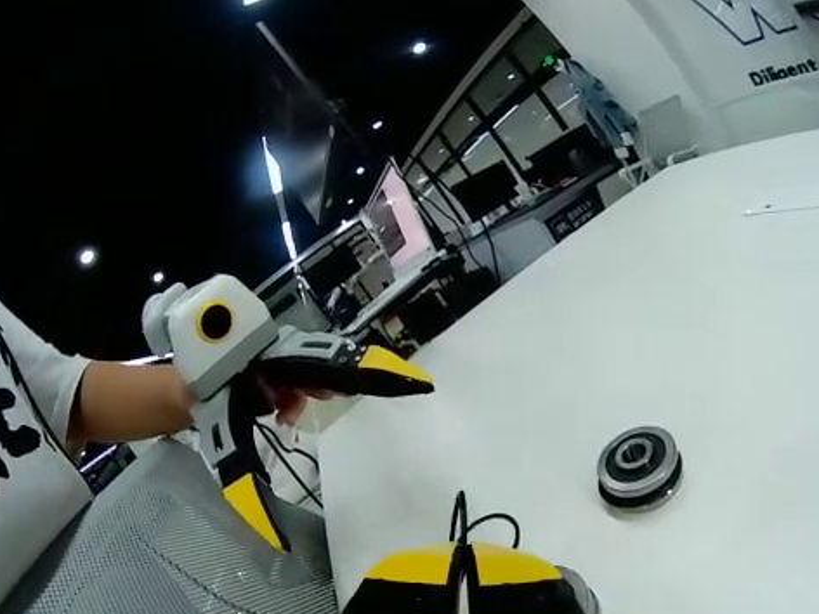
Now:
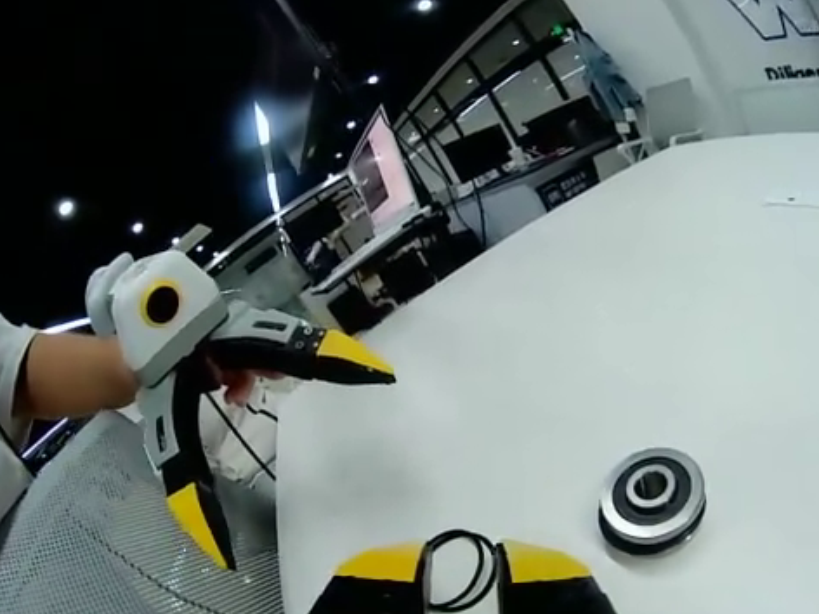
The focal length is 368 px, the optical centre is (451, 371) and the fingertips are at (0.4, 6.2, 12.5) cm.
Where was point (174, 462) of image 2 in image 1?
[231, 458]
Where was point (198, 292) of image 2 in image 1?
[249, 312]
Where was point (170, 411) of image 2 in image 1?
[226, 418]
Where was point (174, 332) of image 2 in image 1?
[227, 348]
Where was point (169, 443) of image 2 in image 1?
[225, 444]
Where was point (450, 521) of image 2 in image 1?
[487, 510]
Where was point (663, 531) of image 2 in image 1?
[645, 485]
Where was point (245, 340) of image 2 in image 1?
[293, 359]
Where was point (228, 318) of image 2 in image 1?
[277, 339]
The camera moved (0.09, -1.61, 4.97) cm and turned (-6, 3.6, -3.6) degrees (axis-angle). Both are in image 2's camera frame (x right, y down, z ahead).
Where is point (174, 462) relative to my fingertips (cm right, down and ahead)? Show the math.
In image 1: (231, 458)
Lens distortion: too large to triangulate
Depth by eye ≈ 14.9 cm
Right of the camera ≈ -14.6 cm
Down from the camera ≈ 4.8 cm
From the fingertips = (right, down, depth) - fingertips = (-14.6, 4.8, 14.9) - (0.4, 6.2, 12.5) = (-15.0, -1.4, 2.4) cm
Would the fingertips close on that exact spot? no
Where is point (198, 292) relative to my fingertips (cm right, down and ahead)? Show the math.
In image 1: (249, 312)
Lens distortion: too large to triangulate
Depth by eye ≈ 18.4 cm
Right of the camera ≈ -15.6 cm
Down from the camera ≈ -4.9 cm
From the fingertips = (right, down, depth) - fingertips = (-15.6, -4.9, 18.4) - (0.4, 6.2, 12.5) = (-16.0, -11.1, 5.9) cm
Would the fingertips close on that exact spot? no
